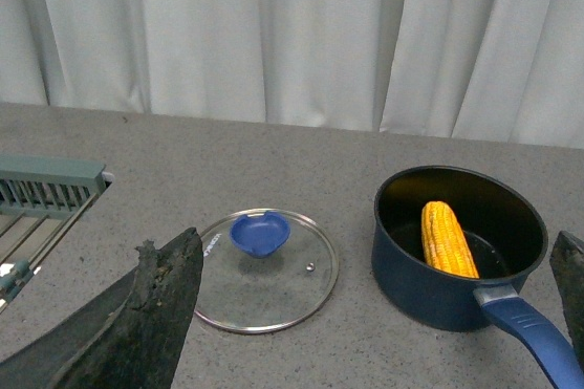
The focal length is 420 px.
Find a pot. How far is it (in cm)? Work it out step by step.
Position in the image: (504, 229)
Edge pixels: (470, 331), (538, 214)
Size in pixels = √((538 - 470)² + (331 - 214)²) = 135 px
Actual size ≈ 13.7 cm
Distance = focal length · actual size / size in pixels = 420 · 13.7 / 135 = 42.6 cm
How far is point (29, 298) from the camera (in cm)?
41.3
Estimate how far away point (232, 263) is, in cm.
45.9
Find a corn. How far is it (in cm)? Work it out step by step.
Position in the image: (444, 241)
Edge pixels: (424, 250), (463, 236)
Size in pixels = √((463 - 424)² + (250 - 236)²) = 41 px
Actual size ≈ 4.4 cm
Distance = focal length · actual size / size in pixels = 420 · 4.4 / 41 = 45.1 cm
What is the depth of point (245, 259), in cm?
46.5
